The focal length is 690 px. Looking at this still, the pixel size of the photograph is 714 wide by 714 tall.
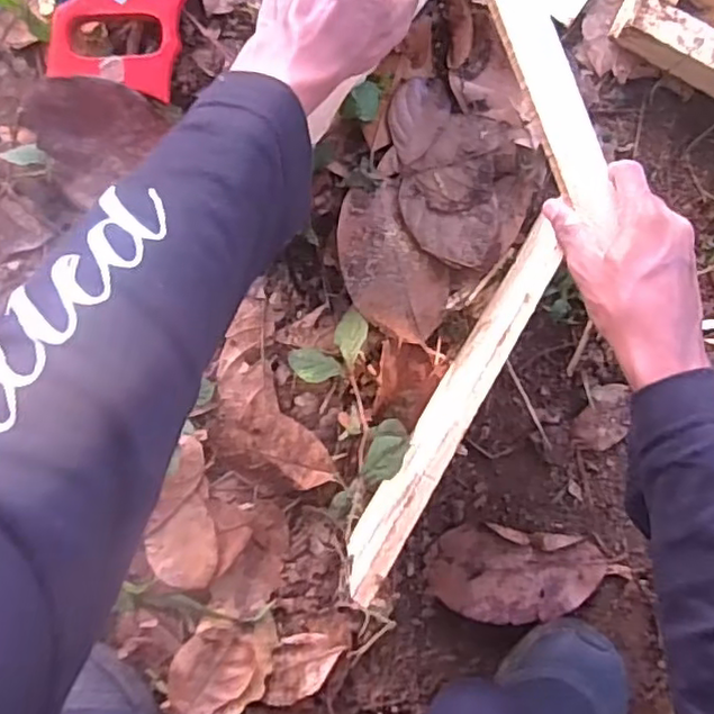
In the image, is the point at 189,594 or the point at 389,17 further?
the point at 189,594

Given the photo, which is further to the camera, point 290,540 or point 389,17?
point 290,540

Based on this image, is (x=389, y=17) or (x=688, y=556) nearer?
(x=688, y=556)

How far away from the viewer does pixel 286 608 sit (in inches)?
23.23

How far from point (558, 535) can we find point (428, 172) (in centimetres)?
31.6

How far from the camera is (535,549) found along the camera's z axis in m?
0.57

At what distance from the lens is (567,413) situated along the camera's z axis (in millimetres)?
564

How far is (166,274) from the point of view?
30.2 cm

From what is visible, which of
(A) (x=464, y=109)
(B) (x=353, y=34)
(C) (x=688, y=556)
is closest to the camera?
(C) (x=688, y=556)

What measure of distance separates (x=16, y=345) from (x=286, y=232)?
0.17m

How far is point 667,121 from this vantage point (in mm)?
529

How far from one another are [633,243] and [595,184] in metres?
0.06

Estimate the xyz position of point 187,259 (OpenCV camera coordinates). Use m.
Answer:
(-0.072, -0.044, 0.309)

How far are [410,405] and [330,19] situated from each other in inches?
11.99

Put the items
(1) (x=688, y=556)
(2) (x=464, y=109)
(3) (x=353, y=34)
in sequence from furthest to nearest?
(2) (x=464, y=109) > (3) (x=353, y=34) > (1) (x=688, y=556)

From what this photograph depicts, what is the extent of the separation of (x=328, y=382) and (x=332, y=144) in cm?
19.8

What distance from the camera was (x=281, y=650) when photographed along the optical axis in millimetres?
586

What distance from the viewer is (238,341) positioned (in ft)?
1.89

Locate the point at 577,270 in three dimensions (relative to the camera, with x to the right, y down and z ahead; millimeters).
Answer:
(135, -53, 402)

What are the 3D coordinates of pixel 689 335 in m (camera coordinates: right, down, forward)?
(0.192, -0.012, 0.375)

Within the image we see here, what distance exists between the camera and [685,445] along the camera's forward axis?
353mm

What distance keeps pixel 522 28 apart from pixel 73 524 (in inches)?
14.22

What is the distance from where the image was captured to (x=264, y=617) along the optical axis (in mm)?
585
